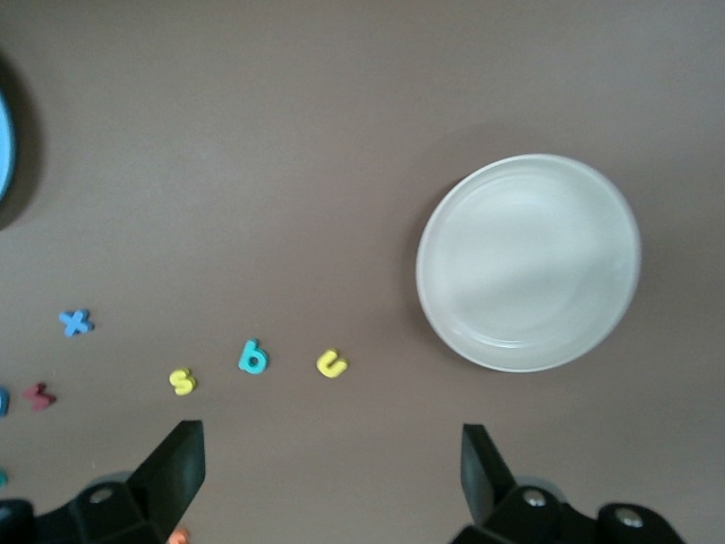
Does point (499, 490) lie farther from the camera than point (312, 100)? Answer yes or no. No
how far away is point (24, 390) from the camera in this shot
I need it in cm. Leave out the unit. 45.2
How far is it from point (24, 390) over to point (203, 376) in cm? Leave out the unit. 19.1
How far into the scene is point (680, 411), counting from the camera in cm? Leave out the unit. 44.0
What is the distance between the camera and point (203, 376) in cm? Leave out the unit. 44.4
